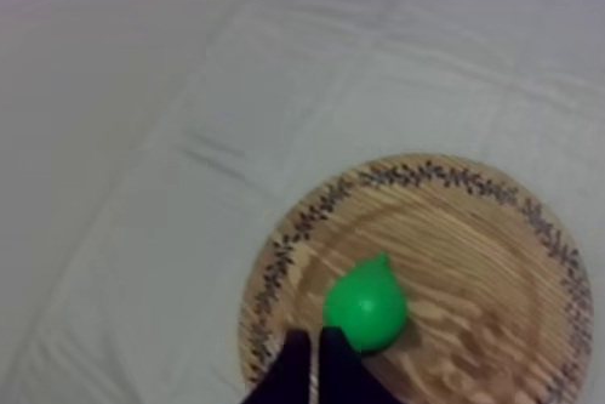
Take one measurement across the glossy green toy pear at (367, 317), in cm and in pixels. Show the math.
Real size ~ 7.2 cm
Edge pixels: (348, 273), (381, 348)
Size in the image = sqrt((381 - 348)**2 + (348 - 273)**2) = 82 px
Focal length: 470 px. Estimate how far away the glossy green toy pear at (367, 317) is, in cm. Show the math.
Depth = focal length * real size / size in the image = 470 * 7.2 / 82 = 41.3 cm
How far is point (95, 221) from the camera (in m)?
0.554
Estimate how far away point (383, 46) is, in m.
0.533
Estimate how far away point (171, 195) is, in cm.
55.6
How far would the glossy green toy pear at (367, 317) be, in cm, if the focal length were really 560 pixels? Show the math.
Depth = focal length * real size / size in the image = 560 * 7.2 / 82 = 49.2 cm
